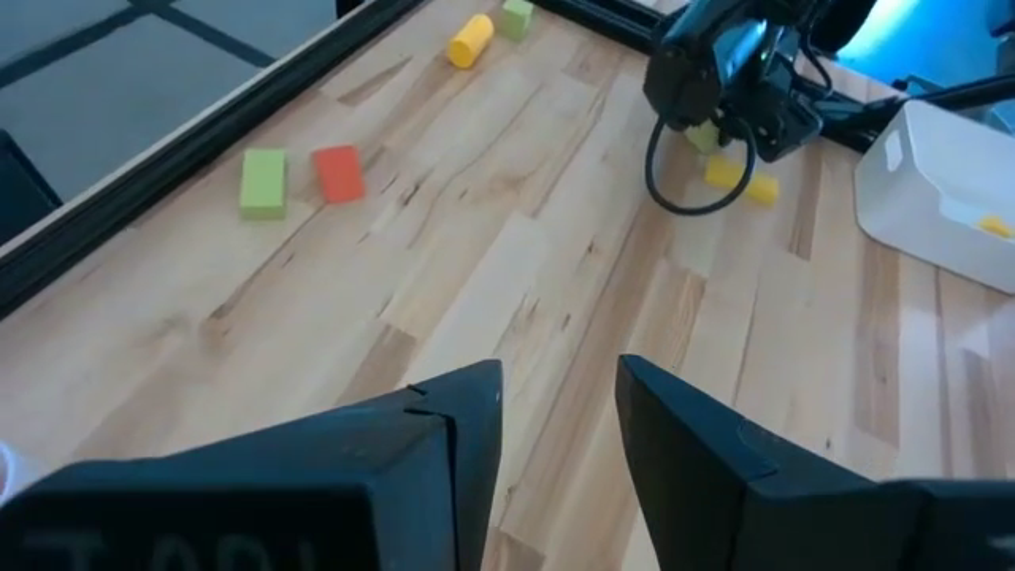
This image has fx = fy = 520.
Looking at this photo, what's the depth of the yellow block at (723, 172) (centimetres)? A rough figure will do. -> Roughly 52 cm
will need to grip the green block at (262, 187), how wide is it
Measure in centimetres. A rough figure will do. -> Roughly 3 cm
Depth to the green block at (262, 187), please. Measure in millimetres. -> Roughly 386 mm
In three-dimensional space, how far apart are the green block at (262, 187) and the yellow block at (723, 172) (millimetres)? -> Roughly 425 mm
